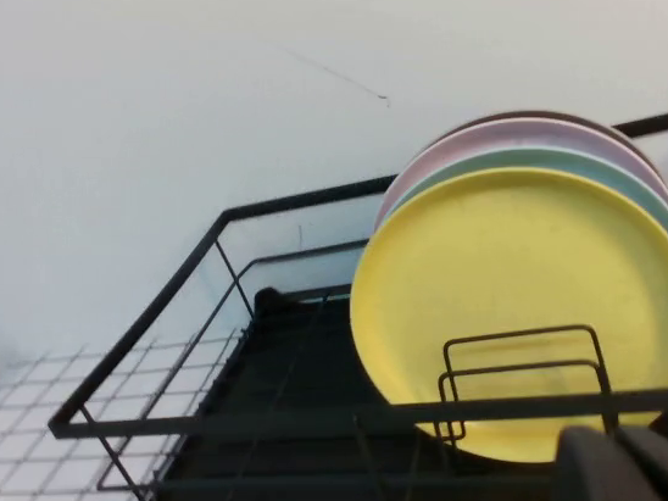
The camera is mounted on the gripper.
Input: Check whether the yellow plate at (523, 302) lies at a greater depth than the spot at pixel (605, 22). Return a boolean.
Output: false
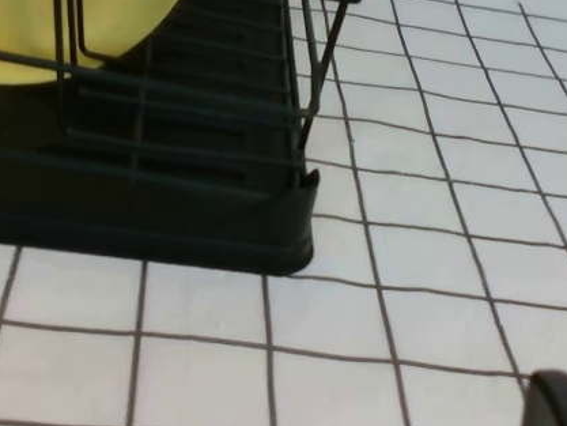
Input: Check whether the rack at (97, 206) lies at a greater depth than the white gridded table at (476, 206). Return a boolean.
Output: false
